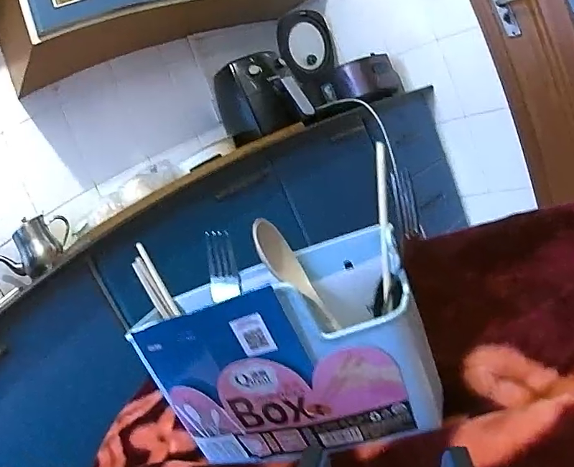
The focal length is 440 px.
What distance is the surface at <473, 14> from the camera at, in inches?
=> 49.3
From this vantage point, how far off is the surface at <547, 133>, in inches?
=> 48.2
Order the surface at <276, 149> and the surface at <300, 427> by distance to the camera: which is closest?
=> surface at <300, 427>
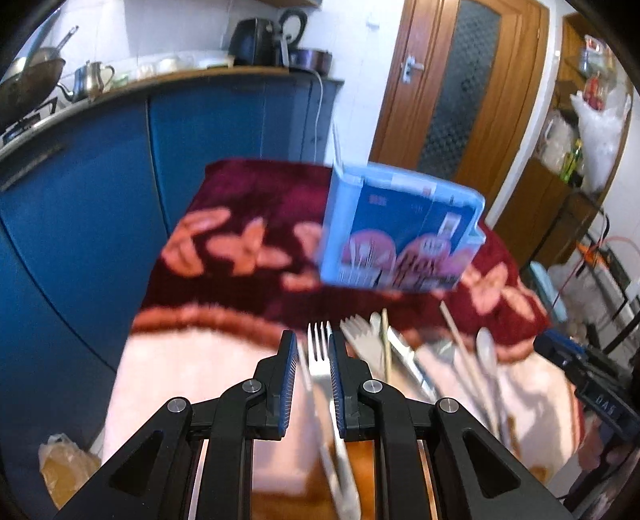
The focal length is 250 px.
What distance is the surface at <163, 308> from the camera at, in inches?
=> 8.0
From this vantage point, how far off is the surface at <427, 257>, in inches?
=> 9.5
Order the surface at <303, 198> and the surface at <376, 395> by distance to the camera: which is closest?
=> surface at <376, 395>
